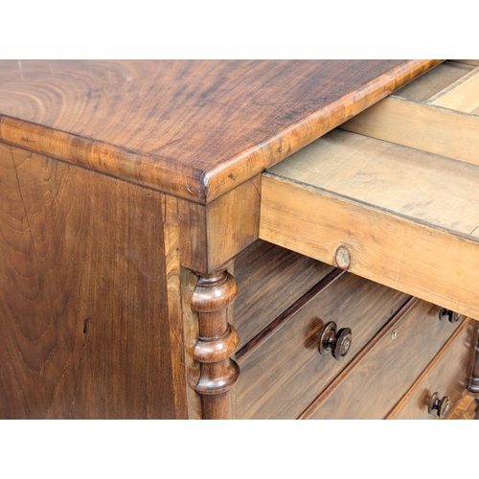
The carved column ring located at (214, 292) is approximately 6 cm in width.
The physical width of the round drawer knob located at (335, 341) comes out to 6 cm.
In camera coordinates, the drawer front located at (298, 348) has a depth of 158 cm.
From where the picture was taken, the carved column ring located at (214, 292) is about 132 cm away.
